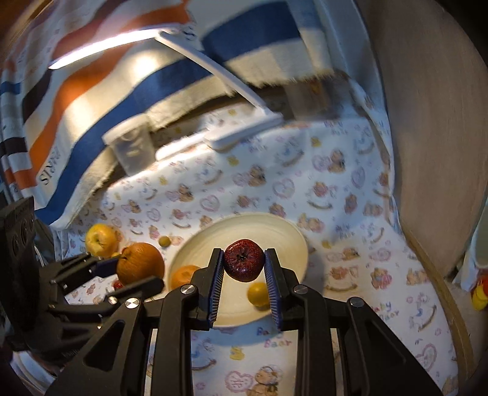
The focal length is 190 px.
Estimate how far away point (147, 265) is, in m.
0.139
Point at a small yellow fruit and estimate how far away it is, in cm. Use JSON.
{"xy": [258, 297], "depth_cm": 18.3}
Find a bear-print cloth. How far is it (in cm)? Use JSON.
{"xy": [326, 176], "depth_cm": 27.4}
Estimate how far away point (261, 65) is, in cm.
19.8
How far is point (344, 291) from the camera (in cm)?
18.5
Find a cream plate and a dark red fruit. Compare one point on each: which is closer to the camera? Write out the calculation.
Cream plate: at (268, 230), depth ≈ 29.0 cm
Dark red fruit: at (243, 256), depth ≈ 11.7 cm
Comparison: 11.7 < 29.0
Closer: dark red fruit
